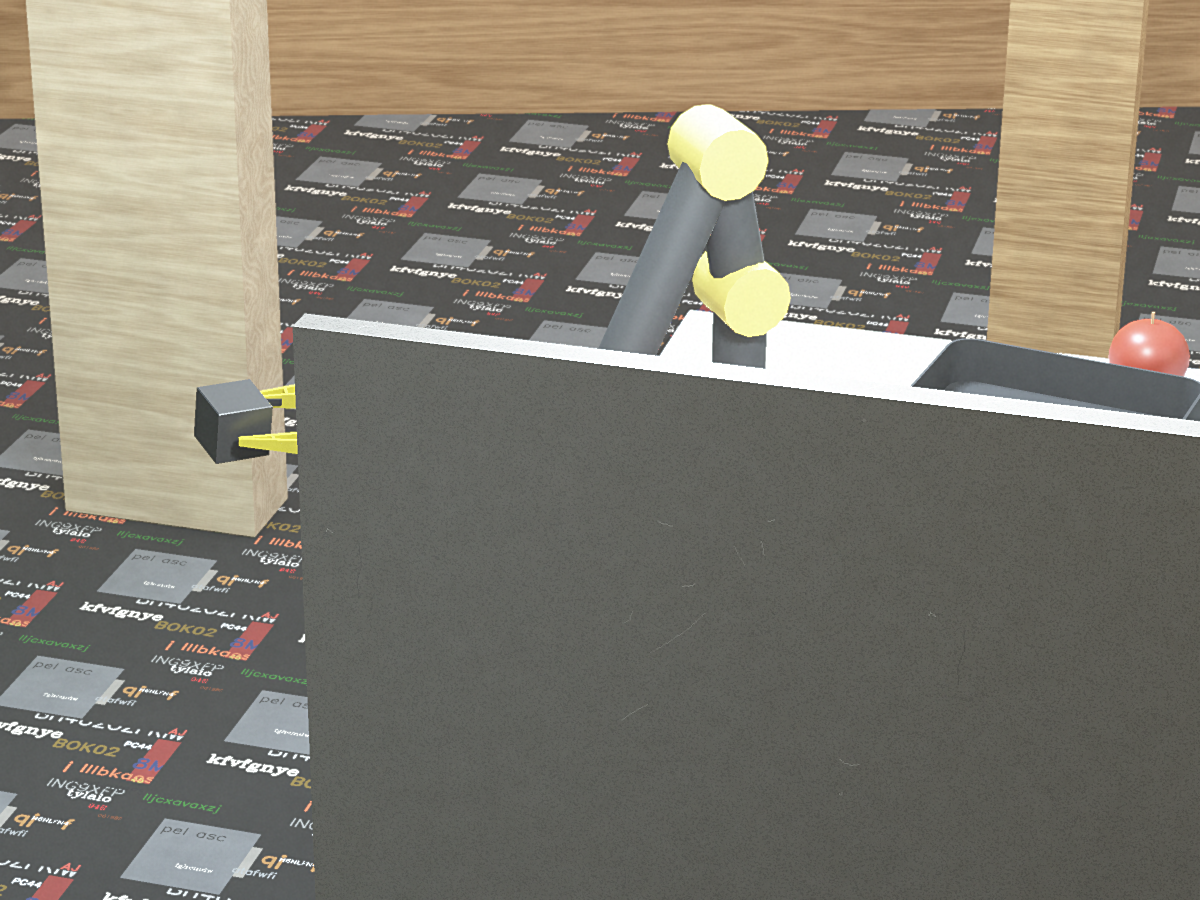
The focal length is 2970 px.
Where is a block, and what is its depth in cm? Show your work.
Pixel: (231, 419)
Edges: (227, 382), (239, 459)
Span in the image = sqrt((239 - 227)^2 + (459 - 382)^2) = 78 px
Real span ≈ 5.9 cm
Distance = focal length * real span / span in the image = 2970 * 5.9 / 78 = 224.7 cm
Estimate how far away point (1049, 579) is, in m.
1.647
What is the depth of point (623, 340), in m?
2.260
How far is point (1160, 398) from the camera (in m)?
2.456
